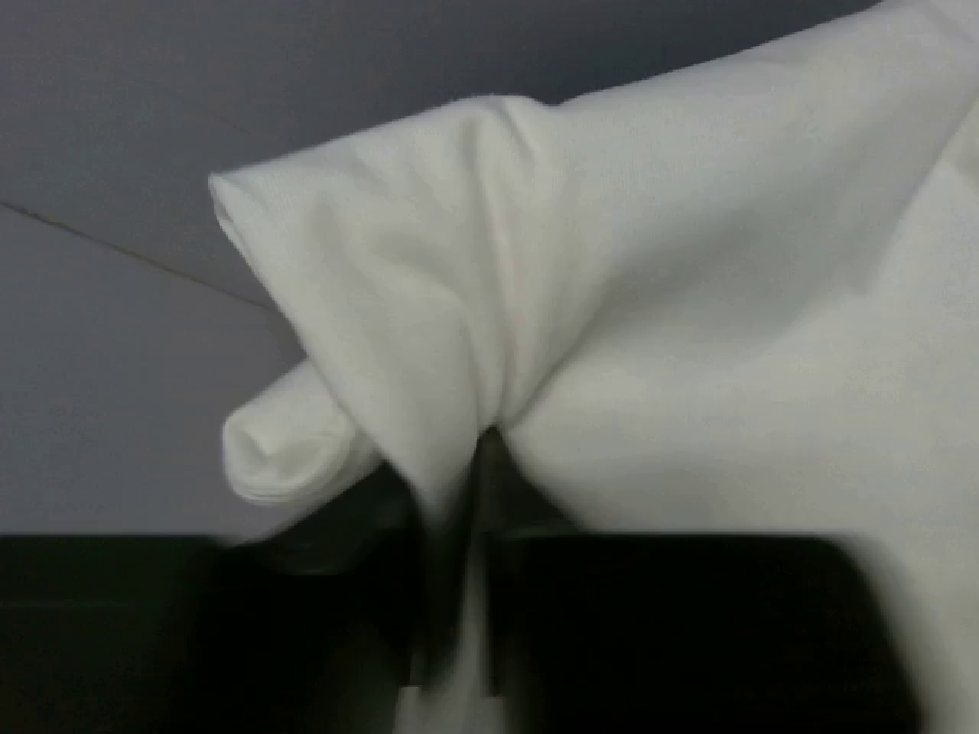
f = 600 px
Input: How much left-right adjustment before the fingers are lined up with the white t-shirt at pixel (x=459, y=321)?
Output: right by 2 millimeters
